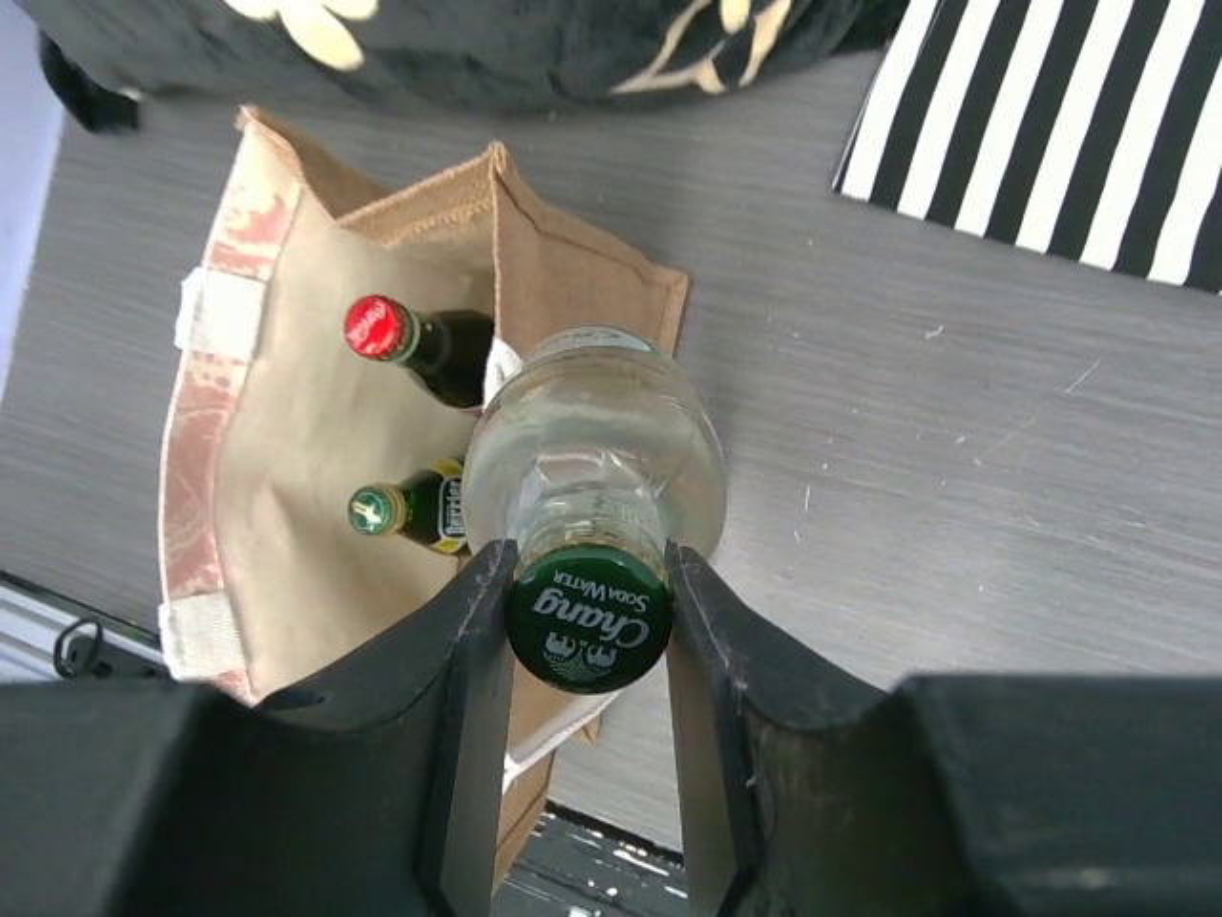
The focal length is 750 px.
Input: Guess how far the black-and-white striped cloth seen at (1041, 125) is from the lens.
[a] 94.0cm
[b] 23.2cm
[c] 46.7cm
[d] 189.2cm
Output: [c] 46.7cm
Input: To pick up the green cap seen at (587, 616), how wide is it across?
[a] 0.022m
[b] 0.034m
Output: [a] 0.022m
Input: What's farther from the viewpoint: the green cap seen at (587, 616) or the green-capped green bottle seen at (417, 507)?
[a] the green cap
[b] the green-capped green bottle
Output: [b] the green-capped green bottle
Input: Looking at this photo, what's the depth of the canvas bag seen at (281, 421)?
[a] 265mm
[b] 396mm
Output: [b] 396mm
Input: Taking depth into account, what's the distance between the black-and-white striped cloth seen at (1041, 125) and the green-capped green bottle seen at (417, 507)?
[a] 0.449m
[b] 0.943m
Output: [a] 0.449m
